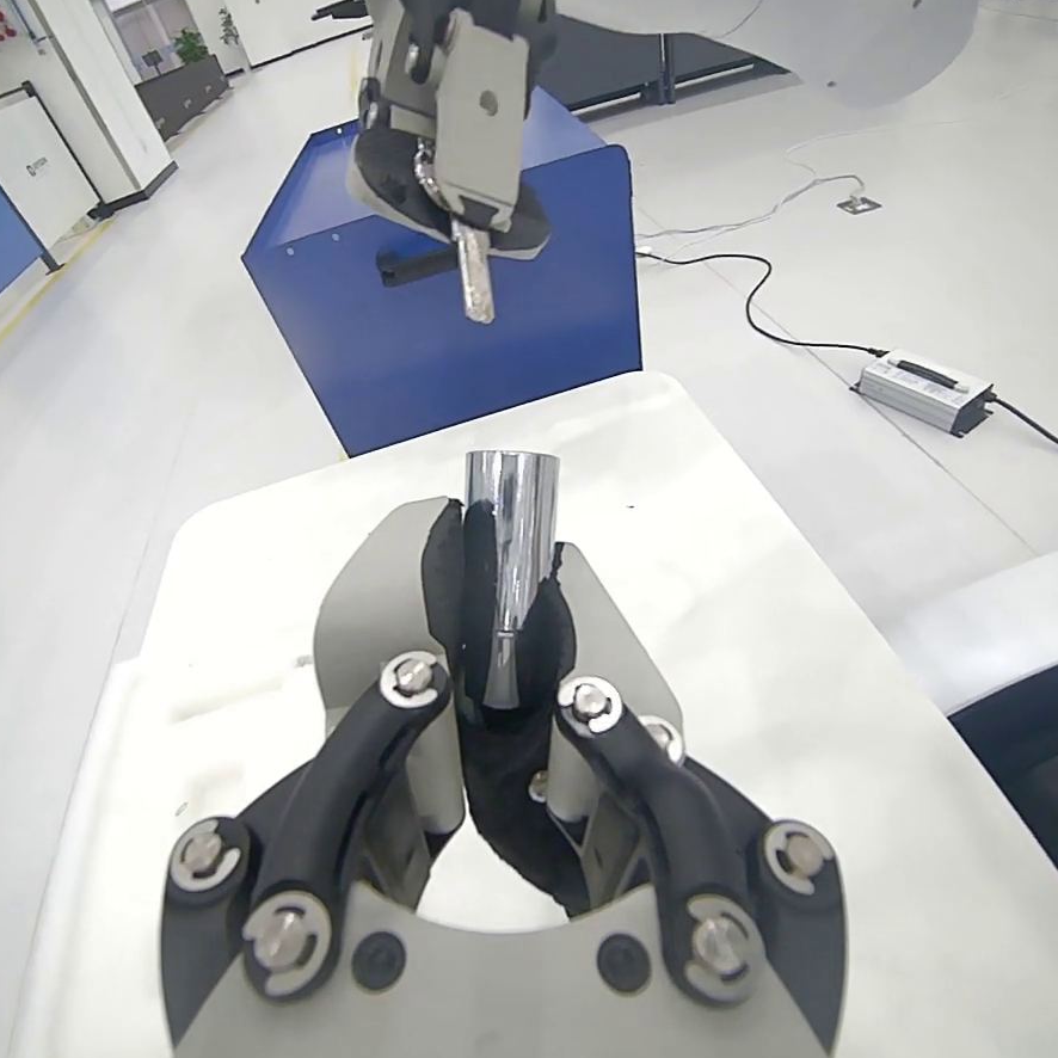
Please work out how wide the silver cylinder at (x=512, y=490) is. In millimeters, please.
About 15 millimeters, judging by the image.
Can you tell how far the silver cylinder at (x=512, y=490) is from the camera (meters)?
0.117 meters from the camera.
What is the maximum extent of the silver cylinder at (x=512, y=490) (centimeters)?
That's around 5.2 centimeters.
